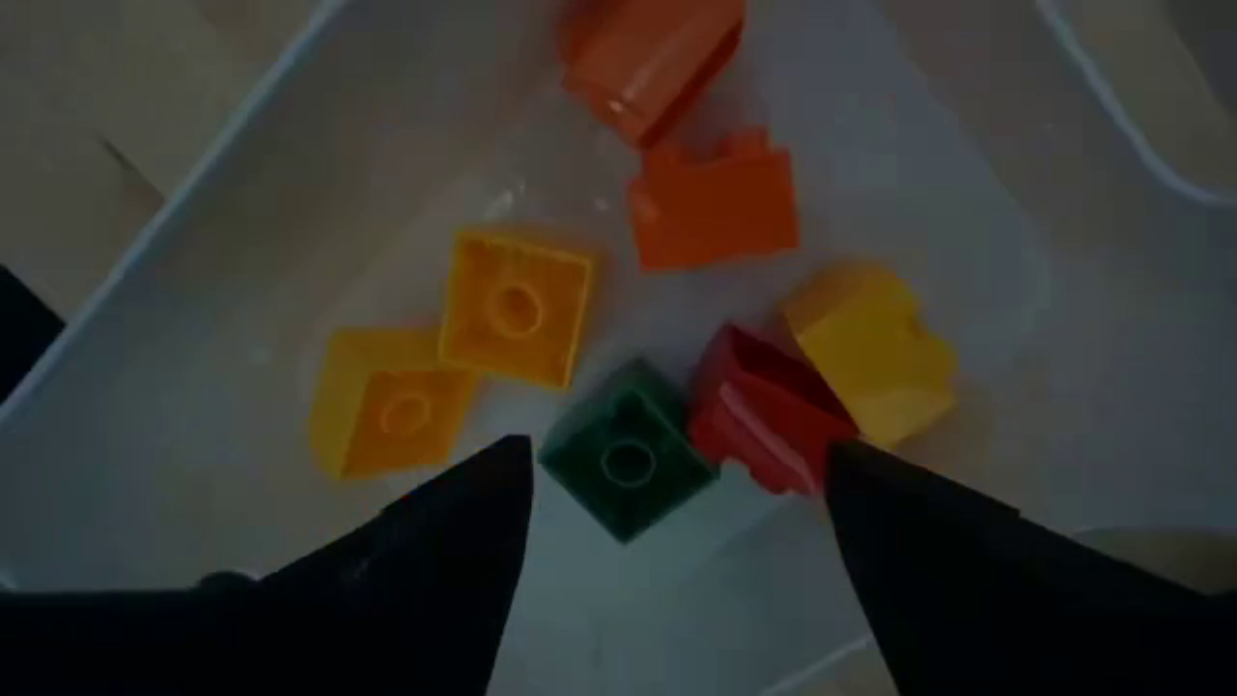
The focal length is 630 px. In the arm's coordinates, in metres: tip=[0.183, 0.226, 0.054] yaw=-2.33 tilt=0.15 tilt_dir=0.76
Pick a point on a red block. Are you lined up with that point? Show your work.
Red block: pixel (770, 416)
Where the gripper would land: (697, 363)
Gap right in the image: about 0.016 m
Gap up in the image: about -0.004 m
Image right, in the arm's axes = (cos(yaw), sin(yaw)) = (cos(-2.33), sin(-2.33)) = (-0.688, -0.725)
Image up, in the arm's axes = (-sin(yaw), cos(yaw)) = (0.725, -0.688)
Move = gap right * image right + gap up * image up = 0.016 * (-0.688, -0.725) + (-0.004) * (0.725, -0.688) = (-0.014, -0.009) m
Target = tip + move = (0.183, 0.226) + (-0.014, -0.009) = (0.169, 0.217) m
Length of the move = sqrt((-0.014)^2 + (-0.009)^2) = 0.017 m
Lined up (within 0.02 m)? 0.017 < 0.02, so yes
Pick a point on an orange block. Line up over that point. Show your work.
Orange block: pixel (716, 213)
Where the gripper would land: (697, 363)
Gap right in the image: about 0.002 m
Gap up in the image: about 0.038 m
Image right, in the arm's axes = (cos(yaw), sin(yaw)) = (cos(-2.33), sin(-2.33)) = (-0.688, -0.725)
Image up, in the arm's axes = (-sin(yaw), cos(yaw)) = (0.725, -0.688)
Move = gap right * image right + gap up * image up = 0.002 * (-0.688, -0.725) + 0.038 * (0.725, -0.688) = (0.026, -0.028) m
Target = tip + move = (0.183, 0.226) + (0.026, -0.028) = (0.209, 0.198) m
Length of the move = sqrt(0.026^2 + (-0.028)^2) = 0.038 m
Lined up before the move (within 0.02 m)? 0.038 >= 0.02, so no
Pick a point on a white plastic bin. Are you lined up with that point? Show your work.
White plastic bin: pixel (410, 134)
Where the gripper would land: (697, 363)
Gap right in the image: about -0.075 m
Gap up in the image: about 0.053 m
Image right, in the arm's axes = (cos(yaw), sin(yaw)) = (cos(-2.33), sin(-2.33)) = (-0.688, -0.725)
Image up, in the arm's axes = (-sin(yaw), cos(yaw)) = (0.725, -0.688)
Move = gap right * image right + gap up * image up = -0.075 * (-0.688, -0.725) + 0.053 * (0.725, -0.688) = (0.090, 0.018) m
Target = tip + move = (0.183, 0.226) + (0.090, 0.018) = (0.273, 0.244) m
Length of the move = sqrt(0.090^2 + 0.018^2) = 0.092 m
Lined up (within 0.02 m)? 0.092 >= 0.02, so no
